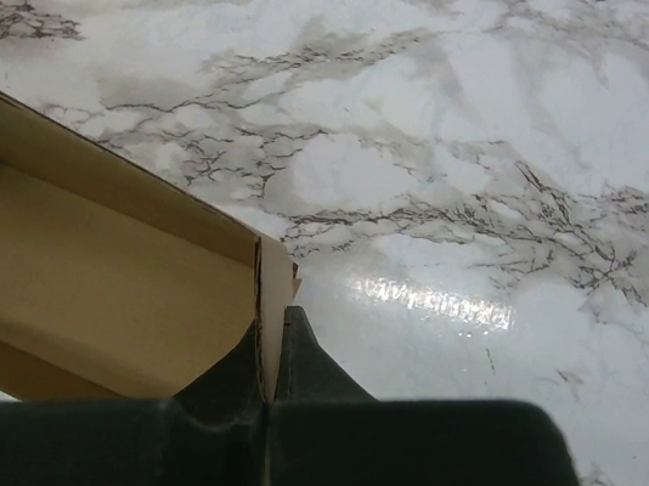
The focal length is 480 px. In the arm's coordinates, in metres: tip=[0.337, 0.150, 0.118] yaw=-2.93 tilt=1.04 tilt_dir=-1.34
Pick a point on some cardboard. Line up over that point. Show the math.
Cardboard: at (73, 277)
Going straight down, the gripper lands at: (298, 326)
Offset right in the picture ≈ -0.117 m
Offset up in the picture ≈ 0.025 m
Picture right, in the arm's axes = (cos(yaw), sin(yaw)) = (cos(-2.93), sin(-2.93)) = (-0.978, -0.210)
Picture up, in the arm's axes = (-sin(yaw), cos(yaw)) = (0.210, -0.978)
Move = offset right × picture right + offset up × picture up = -0.117 × (-0.978, -0.210) + 0.025 × (0.210, -0.978) = (0.120, 0.000) m
Target = tip + move = (0.337, 0.150) + (0.120, 0.000) = (0.457, 0.150) m
Distance to move = √(0.120² + 0.000²) = 0.120 m
Lined up to begin with (within 0.02 m)? 0.120 ≥ 0.02, so no
